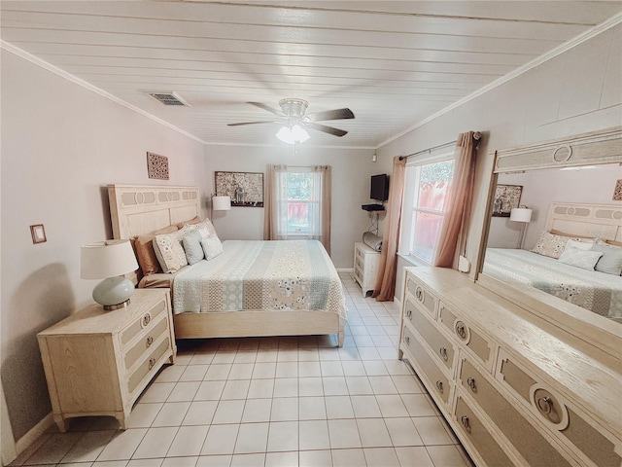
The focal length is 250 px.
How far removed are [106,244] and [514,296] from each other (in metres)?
2.78

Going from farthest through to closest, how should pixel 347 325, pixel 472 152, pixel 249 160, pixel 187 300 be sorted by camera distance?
1. pixel 249 160
2. pixel 347 325
3. pixel 187 300
4. pixel 472 152

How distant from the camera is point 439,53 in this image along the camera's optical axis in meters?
1.40

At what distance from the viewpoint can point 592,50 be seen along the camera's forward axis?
1.21 metres

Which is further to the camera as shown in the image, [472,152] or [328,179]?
[328,179]

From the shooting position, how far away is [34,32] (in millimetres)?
1268

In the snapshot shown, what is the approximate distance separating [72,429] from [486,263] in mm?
3086

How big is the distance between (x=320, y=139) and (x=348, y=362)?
10.3 ft

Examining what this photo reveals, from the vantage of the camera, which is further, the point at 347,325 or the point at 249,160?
the point at 249,160

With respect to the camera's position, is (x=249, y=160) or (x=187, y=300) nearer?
(x=187, y=300)

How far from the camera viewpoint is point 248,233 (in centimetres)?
465

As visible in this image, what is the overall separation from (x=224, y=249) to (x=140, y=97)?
191 centimetres

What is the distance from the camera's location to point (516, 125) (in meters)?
1.63

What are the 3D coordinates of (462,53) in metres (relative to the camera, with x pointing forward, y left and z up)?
(1.39, -0.85, 1.01)

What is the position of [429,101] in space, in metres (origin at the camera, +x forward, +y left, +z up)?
(2.19, -1.04, 1.17)

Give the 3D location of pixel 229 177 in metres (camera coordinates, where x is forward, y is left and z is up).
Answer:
(4.45, 1.46, 1.00)

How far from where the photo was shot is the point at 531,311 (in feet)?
4.72

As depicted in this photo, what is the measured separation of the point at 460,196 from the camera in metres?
2.07

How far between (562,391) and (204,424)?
195 centimetres

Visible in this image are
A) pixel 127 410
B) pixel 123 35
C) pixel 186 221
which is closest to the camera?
pixel 123 35

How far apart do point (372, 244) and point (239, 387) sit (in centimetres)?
269

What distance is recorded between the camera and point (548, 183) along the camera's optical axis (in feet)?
4.68

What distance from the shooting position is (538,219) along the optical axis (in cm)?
148
